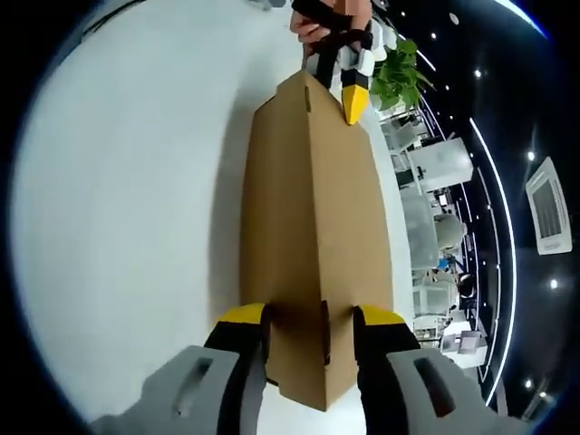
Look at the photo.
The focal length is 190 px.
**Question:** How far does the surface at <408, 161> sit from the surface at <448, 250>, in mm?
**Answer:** 1722 millimetres.

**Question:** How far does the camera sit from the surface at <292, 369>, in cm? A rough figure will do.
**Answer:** 10 centimetres.

